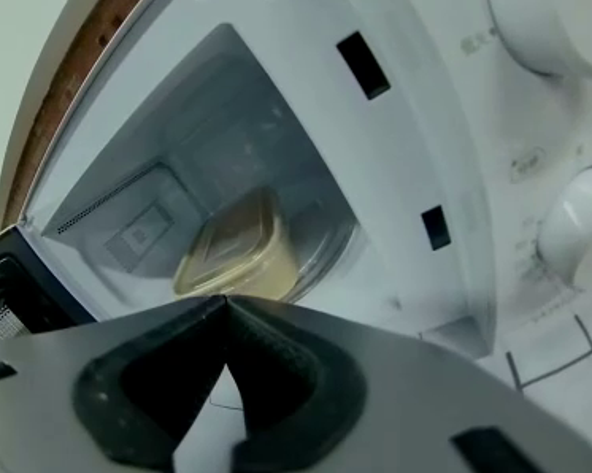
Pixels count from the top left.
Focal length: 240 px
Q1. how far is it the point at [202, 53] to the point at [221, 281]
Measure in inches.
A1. Close to 6 in.

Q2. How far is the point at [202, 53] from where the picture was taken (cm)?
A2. The point at [202, 53] sits about 8 cm away.

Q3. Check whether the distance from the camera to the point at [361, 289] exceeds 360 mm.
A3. no

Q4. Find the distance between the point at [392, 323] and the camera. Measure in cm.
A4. It's about 16 cm away.

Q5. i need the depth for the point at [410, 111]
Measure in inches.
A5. Its depth is about 3 in.

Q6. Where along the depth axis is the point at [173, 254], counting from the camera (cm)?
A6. 36 cm or so.

